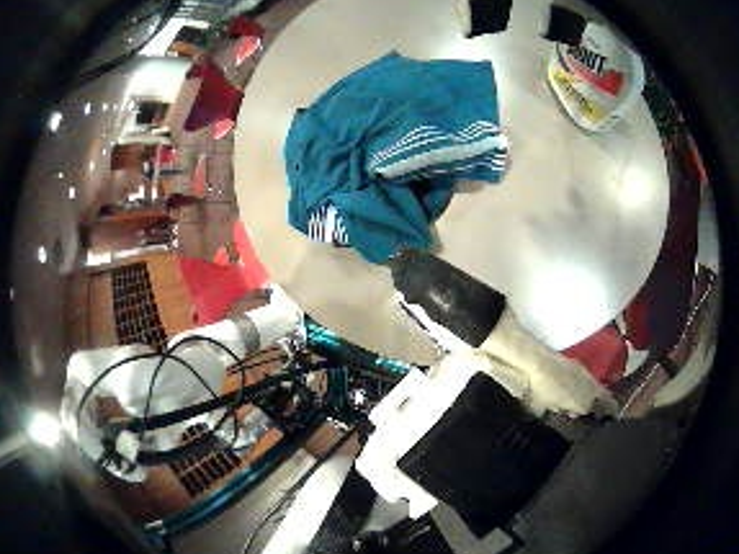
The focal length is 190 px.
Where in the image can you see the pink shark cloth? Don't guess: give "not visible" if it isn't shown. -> not visible
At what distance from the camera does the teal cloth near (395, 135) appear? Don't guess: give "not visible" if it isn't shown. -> Depth: 0.186 metres.
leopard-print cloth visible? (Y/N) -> N
